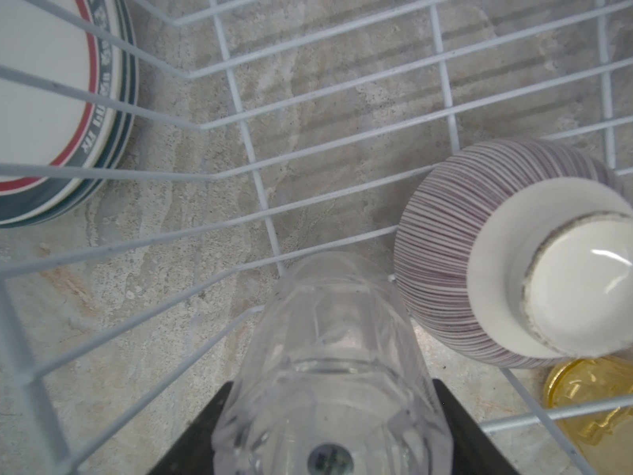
- Could you estimate how far the point at (594, 192) is from the camera in metres? Number only.
= 0.095
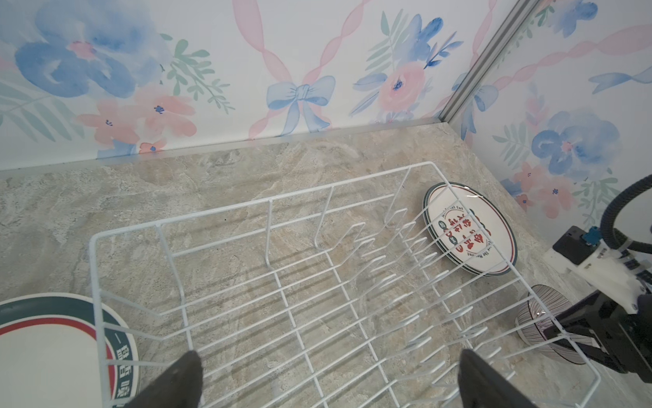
- Could you estimate how far the point at (533, 243) is from the camera in metres? Number only.
= 0.579
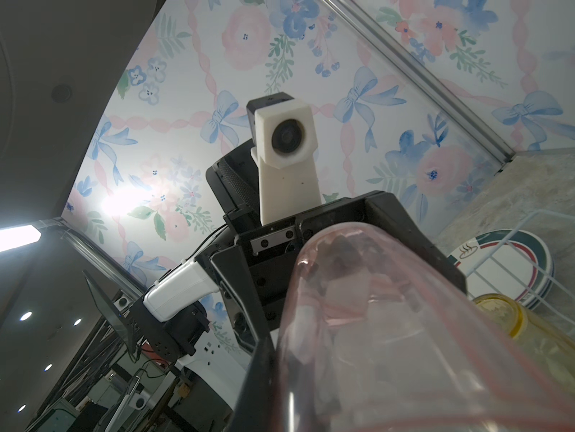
- Could you estimate how far the point at (195, 140) is from the camera in metres? Number only.
= 0.697
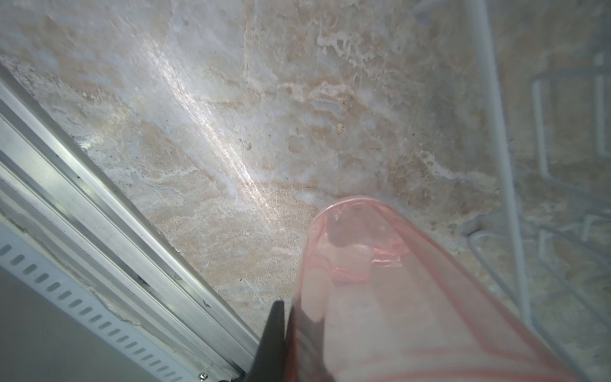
- Could you estimate how far the point at (96, 326) is from the camera in metres? Number only.
= 0.206
